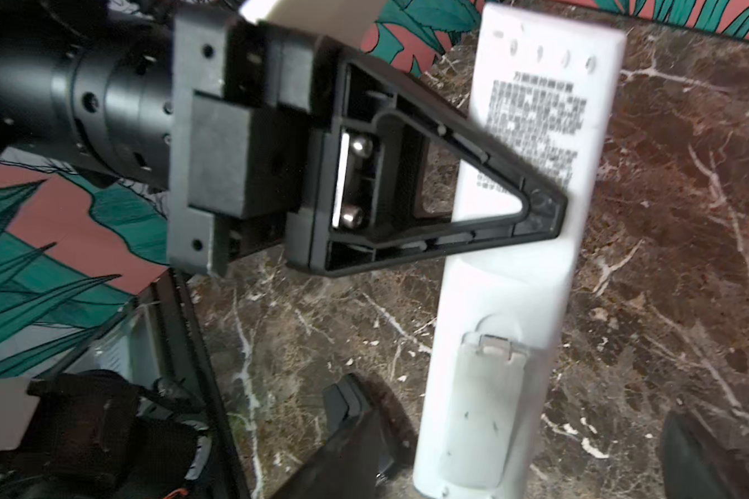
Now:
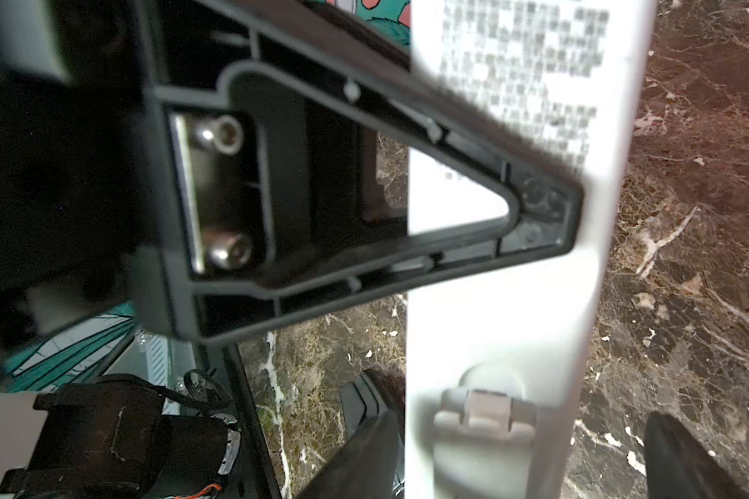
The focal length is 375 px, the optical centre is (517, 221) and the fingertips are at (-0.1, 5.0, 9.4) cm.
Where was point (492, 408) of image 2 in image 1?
[498, 343]
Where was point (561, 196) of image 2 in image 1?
[554, 202]
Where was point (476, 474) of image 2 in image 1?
[482, 394]
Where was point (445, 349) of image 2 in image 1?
[469, 302]
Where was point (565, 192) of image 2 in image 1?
[556, 199]
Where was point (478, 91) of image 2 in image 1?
[508, 136]
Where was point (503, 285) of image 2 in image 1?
[512, 259]
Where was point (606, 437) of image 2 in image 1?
[565, 427]
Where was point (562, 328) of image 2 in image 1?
[549, 292]
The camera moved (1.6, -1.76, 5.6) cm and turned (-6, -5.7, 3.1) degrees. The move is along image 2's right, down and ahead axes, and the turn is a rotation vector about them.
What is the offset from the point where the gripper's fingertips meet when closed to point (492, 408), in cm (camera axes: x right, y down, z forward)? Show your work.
In image 1: (498, 343)
Lens distortion: small
Without the rotation = (498, 343) rotated by (6, 5.7, -3.1) degrees = (541, 301)
Shift in y = 301 - 408 = -107 px
Pixels from centre = 301 - 221 = 80 px
Depth = (focal length * move down - pixels from centre * move ahead) / shift = (375 * (-1.76) - 80 * 5.6) / (-107) = (-660 - 448) / (-107) = -1108 / (-107) = 10.4 cm
Right of the camera ~ -0.7 cm
Down from the camera ~ 4.8 cm
Offset = (right, down, depth) - fingertips = (-0.7, 4.8, 10.4) - (-0.1, 5.0, 9.4) = (-0.6, -0.2, 1.0) cm
If I closed now, would that point be between the fingertips? maybe
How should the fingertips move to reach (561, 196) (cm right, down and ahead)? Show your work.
In image 1: (554, 202)
Lens distortion: small
Without the rotation = (554, 202) rotated by (6, 5.7, -3.1) degrees = (591, 159)
Shift in y = 159 - 196 = -37 px
Pixels from centre = 159 - 221 = -62 px
Depth = (focal length * move down - pixels from centre * move ahead) / shift = (375 * (-1.76) - (-62) * 5.6) / (-37) = (-660 - (-347.2)) / (-37) = -312.8 / (-37) = 8.5 cm
Right of the camera = (x - centre x) * depth / focal length = (561 - 517) * 8.5 / 375 = 1.0 cm
Down from the camera = (y - centre y) * depth / focal length = (196 - 221) * 8.5 / 375 = -0.6 cm
Offset = (right, down, depth) - fingertips = (1.0, -0.6, 8.5) - (-0.1, 5.0, 9.4) = (1.1, -5.6, -0.9) cm
If I closed now, would that point be between the fingertips? no
